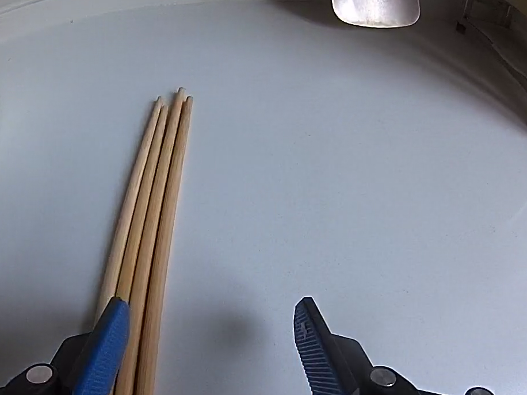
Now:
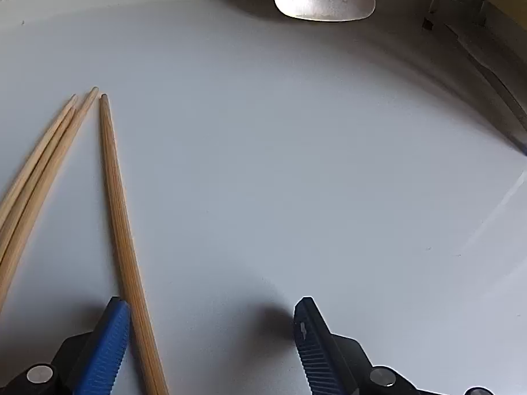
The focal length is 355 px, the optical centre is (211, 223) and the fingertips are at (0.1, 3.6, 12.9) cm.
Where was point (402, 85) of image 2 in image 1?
[443, 87]
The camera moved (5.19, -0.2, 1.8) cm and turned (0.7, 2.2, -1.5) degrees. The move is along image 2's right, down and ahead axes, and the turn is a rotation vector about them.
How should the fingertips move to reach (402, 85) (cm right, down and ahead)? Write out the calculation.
Match in image 1: (443, 87)
Lens distortion: too large to triangulate
Estimated depth ≈ 21.5 cm
Right of the camera ≈ 13.8 cm
Down from the camera ≈ -10.0 cm
Offset = (right, down, depth) − fingertips = (13.8, -10.0, 21.5) − (0.1, 3.6, 12.9) = (13.7, -13.6, 8.6) cm
Is that point where the fingertips would close? no
